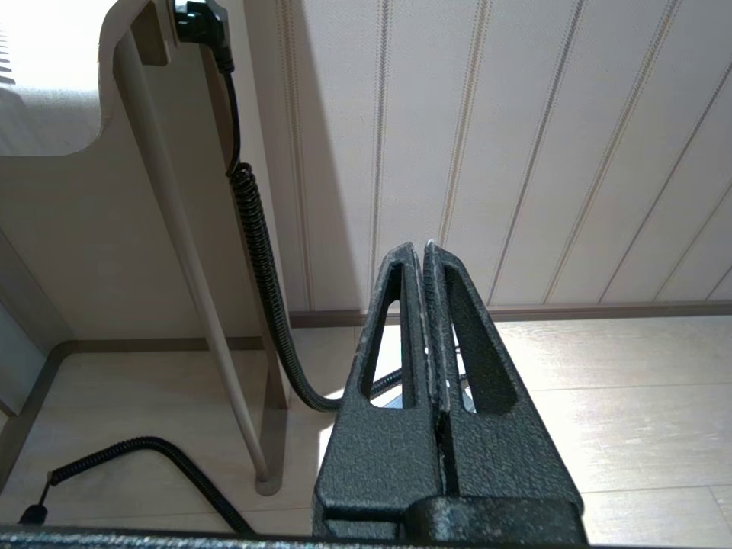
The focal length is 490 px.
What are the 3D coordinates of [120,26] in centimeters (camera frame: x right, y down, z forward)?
(-15.2, -15.4, 30.8)

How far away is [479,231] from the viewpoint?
2.867 feet

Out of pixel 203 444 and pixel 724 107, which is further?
pixel 203 444

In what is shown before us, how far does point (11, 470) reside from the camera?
2.835ft

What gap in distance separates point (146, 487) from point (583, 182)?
89.9 cm

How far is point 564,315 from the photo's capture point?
1.060m

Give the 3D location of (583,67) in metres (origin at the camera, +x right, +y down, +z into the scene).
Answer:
(0.287, -0.272, 0.636)

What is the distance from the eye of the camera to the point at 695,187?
79.8 cm

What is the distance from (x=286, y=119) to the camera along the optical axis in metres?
0.688

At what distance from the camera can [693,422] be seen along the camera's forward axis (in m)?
0.917

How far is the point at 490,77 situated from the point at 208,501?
2.602ft

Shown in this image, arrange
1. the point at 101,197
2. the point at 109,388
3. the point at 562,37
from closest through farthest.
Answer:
the point at 562,37, the point at 101,197, the point at 109,388

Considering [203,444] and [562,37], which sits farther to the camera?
[203,444]

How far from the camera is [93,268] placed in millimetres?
881

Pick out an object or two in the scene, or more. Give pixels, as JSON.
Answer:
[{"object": "coiled cable", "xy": [255, 229]}]

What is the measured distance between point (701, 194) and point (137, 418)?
1.084m

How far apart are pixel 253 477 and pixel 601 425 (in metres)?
0.648

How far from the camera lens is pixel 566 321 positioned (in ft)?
3.501
